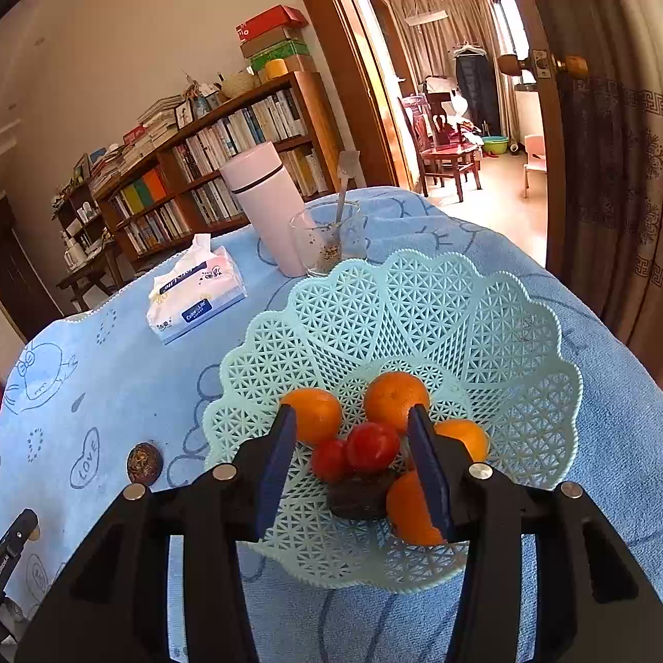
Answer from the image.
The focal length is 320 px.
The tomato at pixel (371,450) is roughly 2.7 cm across.
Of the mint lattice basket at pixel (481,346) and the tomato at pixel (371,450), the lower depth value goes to the tomato.
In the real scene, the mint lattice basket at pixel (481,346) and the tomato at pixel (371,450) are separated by 10.3 cm, point to point.
